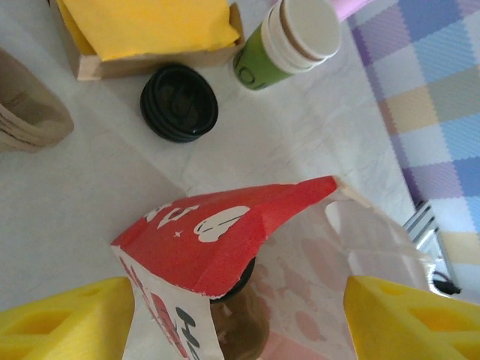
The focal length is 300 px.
approach-axis distance from the gripper tips to the paper bag near (177, 240) ... 8.6 cm
sideways alignment to the paper bag near (177, 240) ... 3.8 cm to the left
